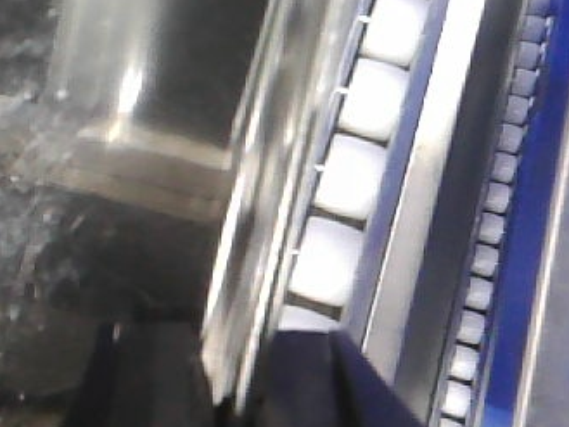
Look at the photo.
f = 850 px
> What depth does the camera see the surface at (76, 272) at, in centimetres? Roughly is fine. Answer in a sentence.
The estimated depth of the surface at (76, 272) from the camera is 19 centimetres.
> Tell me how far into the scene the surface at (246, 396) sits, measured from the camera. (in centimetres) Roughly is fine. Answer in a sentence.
The estimated depth of the surface at (246, 396) from the camera is 11 centimetres.
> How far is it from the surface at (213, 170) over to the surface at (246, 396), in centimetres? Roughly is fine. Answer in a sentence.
From the surface at (213, 170) to the surface at (246, 396) it is 8 centimetres.
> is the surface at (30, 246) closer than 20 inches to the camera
Yes
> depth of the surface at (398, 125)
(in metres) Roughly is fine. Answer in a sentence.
The surface at (398, 125) has a depth from the camera of 0.35 metres.
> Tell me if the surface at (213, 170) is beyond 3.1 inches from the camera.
Yes
